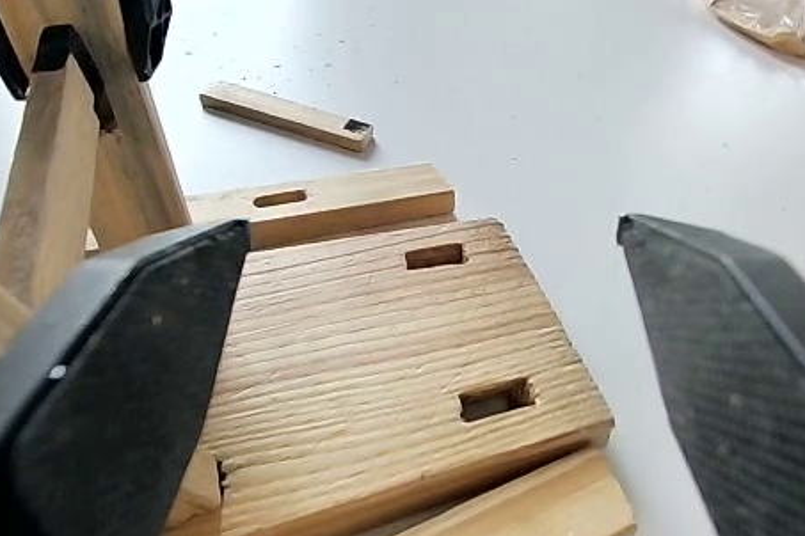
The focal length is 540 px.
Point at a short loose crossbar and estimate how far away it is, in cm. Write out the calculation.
Location: (285, 118)
Edge pixels: (204, 92), (374, 142)
Span in the image = √((374 - 204)² + (142 - 92)²) = 177 px
Physical span ≈ 13.1 cm
Distance from the camera = focal length · physical span / span in the image = 540 · 13.1 / 177 = 40.0 cm
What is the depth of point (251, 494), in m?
0.188
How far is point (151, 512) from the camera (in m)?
0.071
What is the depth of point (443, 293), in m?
0.269
